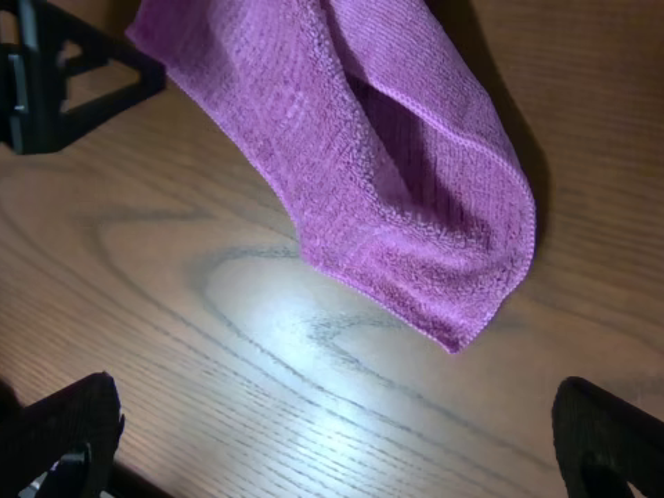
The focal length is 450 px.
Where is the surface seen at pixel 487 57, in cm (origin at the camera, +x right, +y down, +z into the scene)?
(7.9, -9.7, 22.7)

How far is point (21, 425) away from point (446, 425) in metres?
0.222

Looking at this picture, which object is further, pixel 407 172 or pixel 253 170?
pixel 253 170

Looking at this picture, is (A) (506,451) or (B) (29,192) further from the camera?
(B) (29,192)

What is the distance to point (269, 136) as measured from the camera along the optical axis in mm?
249

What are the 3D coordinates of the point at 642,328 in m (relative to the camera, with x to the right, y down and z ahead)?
(0.149, 0.038, 0.213)

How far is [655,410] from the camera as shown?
214mm

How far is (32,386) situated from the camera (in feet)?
1.159

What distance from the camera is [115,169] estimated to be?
1.015 ft

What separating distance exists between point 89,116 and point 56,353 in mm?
212

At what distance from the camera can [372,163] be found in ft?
0.688

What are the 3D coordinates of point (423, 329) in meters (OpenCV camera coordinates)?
(0.049, 0.043, 0.238)

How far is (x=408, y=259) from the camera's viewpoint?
0.774 feet

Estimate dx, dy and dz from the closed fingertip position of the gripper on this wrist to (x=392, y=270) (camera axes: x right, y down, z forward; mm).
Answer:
(32, -23, 144)

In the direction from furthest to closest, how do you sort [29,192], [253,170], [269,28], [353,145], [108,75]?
[29,192], [108,75], [253,170], [269,28], [353,145]

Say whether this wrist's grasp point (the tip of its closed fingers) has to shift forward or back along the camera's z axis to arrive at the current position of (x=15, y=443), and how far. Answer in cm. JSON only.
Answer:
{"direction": "back", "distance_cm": 2.9}

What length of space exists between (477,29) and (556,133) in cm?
6.6

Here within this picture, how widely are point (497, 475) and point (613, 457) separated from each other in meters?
0.191

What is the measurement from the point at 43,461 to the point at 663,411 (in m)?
0.252

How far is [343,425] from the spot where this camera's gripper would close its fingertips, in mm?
187

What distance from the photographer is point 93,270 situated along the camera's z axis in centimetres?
32.3

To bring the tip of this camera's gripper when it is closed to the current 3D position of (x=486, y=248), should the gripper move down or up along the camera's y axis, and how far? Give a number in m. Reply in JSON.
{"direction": "up", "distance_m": 0.035}

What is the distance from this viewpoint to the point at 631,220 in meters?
0.212

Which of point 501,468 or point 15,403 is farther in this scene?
point 15,403

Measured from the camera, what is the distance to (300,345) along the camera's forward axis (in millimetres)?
273

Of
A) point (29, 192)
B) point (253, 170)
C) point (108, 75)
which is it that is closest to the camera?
point (253, 170)
